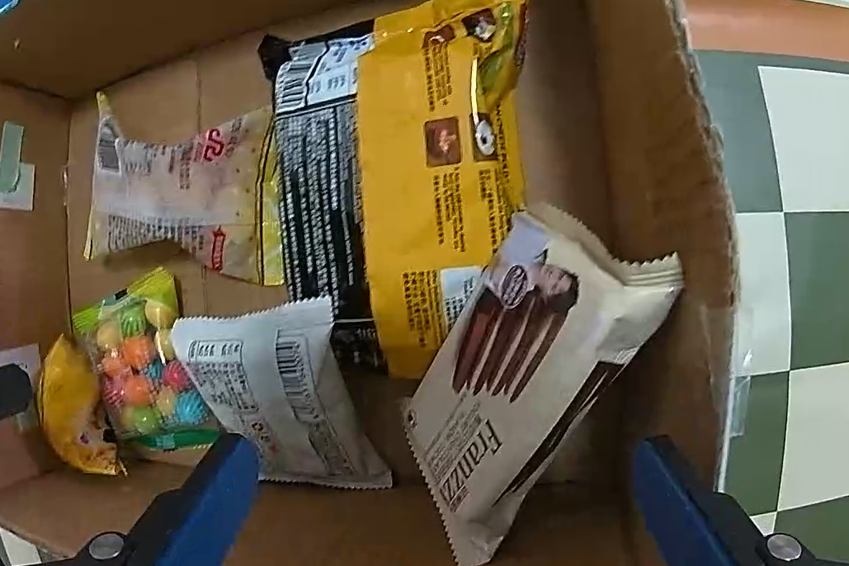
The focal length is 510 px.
Which direction should the beige wafer pack be nudged, left or right, to bring it sideways toward the white packet @ (282, 391) in the picture? left
Which image direction, left or right, takes a centred tool toward the white packet @ (282, 391)? left
